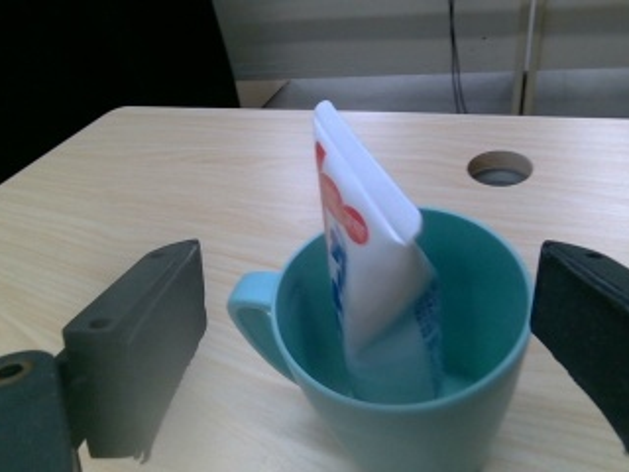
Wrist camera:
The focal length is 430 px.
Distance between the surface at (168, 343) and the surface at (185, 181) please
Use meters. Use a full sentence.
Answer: Going straight from the surface at (168, 343) to the surface at (185, 181) covers 0.372 m.
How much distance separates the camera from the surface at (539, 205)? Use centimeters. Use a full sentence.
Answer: The distance between the lens and the surface at (539, 205) is 29.6 cm.
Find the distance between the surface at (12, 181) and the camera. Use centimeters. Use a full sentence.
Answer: The surface at (12, 181) has a depth from the camera of 52.7 cm.
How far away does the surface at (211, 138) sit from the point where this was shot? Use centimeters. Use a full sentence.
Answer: The surface at (211, 138) appears at a camera distance of 49.1 cm.
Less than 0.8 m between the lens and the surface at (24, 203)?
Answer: yes
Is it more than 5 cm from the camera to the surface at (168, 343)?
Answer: yes
